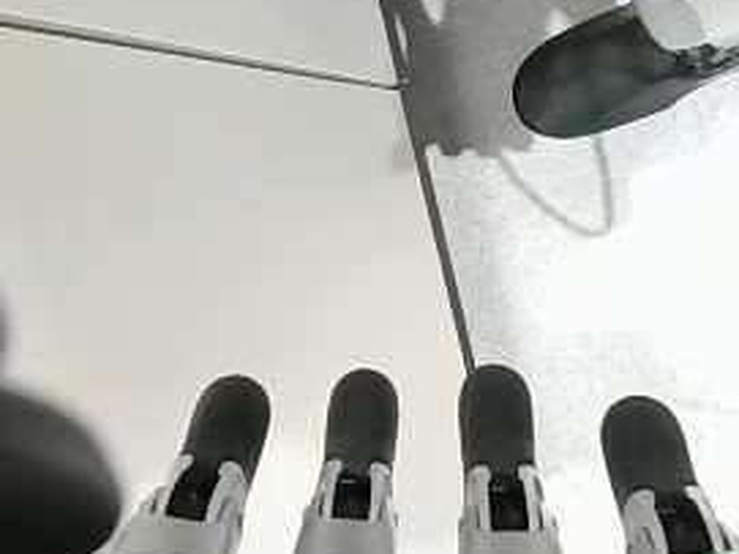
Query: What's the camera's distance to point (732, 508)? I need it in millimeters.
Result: 626 millimeters
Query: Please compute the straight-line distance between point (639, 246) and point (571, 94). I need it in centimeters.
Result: 12.4 centimeters
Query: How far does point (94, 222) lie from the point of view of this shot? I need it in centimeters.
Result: 27.2 centimeters
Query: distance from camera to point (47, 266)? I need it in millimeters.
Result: 250 millimeters
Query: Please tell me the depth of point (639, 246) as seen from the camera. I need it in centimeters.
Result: 62.3 centimeters
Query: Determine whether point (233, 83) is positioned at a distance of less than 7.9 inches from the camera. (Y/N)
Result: N
